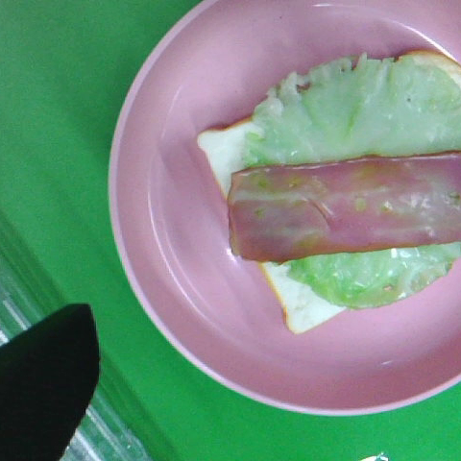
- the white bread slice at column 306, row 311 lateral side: right
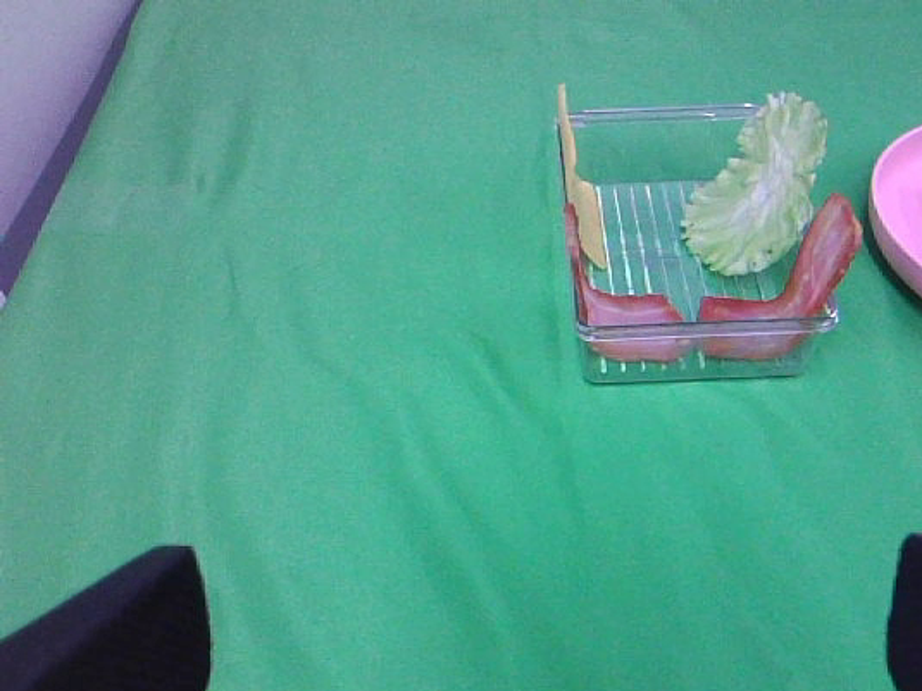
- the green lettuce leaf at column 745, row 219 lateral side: right
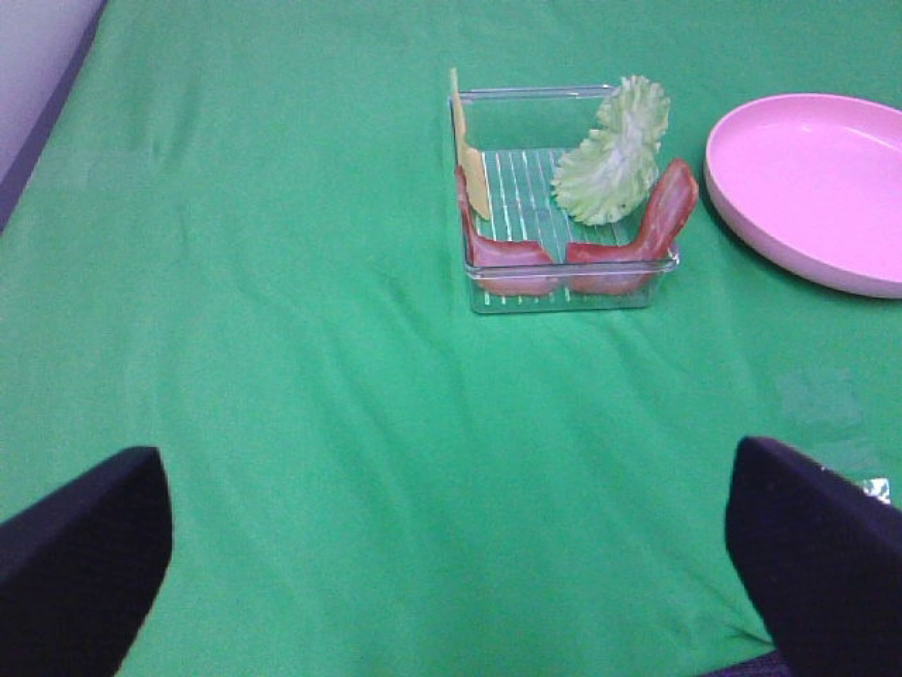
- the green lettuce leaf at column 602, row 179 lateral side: right
